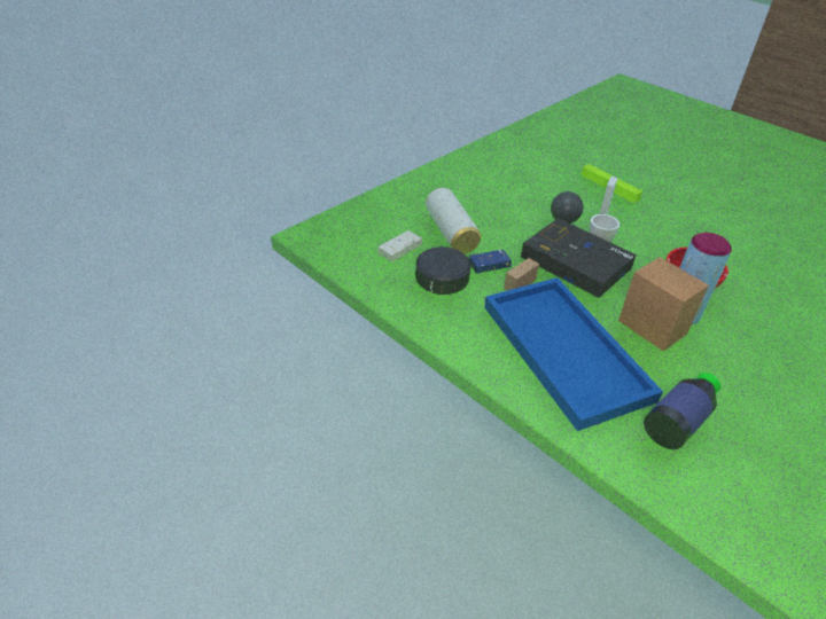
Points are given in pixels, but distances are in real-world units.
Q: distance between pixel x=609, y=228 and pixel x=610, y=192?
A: 2.6 inches
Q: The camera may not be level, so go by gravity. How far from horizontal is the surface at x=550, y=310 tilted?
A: 0 degrees
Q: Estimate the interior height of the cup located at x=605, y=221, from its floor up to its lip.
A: 1.3 inches
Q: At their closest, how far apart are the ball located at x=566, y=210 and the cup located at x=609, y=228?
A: 0.9 inches
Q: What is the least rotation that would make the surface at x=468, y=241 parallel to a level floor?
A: 90 degrees
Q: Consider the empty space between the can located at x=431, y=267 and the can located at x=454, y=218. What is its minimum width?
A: 0.7 inches
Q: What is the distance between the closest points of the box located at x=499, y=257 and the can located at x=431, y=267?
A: 0.5 inches
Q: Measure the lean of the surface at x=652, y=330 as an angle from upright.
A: 0 degrees
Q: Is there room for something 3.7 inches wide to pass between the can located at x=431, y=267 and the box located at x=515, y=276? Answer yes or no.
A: No
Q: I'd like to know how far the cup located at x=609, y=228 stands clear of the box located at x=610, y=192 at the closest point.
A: 1.6 inches
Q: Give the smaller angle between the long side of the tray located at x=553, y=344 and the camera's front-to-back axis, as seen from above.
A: 24 degrees
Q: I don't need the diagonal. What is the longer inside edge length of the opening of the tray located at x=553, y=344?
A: 9.0 inches
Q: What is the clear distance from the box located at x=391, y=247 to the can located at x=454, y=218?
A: 1.4 inches
